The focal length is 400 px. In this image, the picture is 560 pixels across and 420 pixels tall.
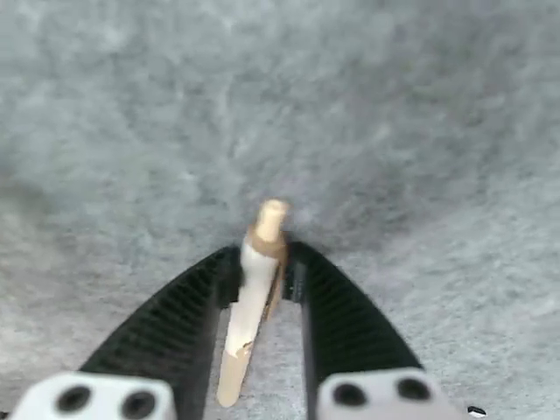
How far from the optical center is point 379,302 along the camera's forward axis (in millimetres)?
142

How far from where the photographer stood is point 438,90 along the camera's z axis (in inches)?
3.28

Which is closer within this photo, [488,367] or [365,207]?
[365,207]

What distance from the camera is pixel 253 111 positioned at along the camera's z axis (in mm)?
86

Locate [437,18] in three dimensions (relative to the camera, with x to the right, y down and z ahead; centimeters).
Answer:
(3.0, -3.4, 7.3)

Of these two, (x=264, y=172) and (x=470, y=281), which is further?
(x=470, y=281)

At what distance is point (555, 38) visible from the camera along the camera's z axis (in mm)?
76

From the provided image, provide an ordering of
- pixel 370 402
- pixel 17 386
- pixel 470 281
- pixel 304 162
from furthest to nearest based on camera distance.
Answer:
pixel 17 386, pixel 470 281, pixel 304 162, pixel 370 402

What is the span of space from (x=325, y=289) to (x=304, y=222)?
0.062ft

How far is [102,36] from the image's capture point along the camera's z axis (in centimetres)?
7.3

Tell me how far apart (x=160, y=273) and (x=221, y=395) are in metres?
0.086

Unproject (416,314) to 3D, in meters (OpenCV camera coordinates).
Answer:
(0.053, 0.041, 0.150)

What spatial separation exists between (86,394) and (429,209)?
0.298 ft

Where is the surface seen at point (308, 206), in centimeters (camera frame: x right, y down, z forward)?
(0.9, 0.1, 10.7)

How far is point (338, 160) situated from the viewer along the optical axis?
96 millimetres

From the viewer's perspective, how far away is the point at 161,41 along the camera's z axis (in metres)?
0.074

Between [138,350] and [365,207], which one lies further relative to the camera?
[365,207]

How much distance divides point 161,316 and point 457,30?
0.088 m

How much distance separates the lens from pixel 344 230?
0.114m

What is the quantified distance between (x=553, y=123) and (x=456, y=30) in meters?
0.036

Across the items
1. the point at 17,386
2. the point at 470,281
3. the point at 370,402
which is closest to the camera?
the point at 370,402

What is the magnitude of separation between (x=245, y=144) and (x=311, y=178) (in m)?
0.019

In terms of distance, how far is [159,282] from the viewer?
0.424 feet
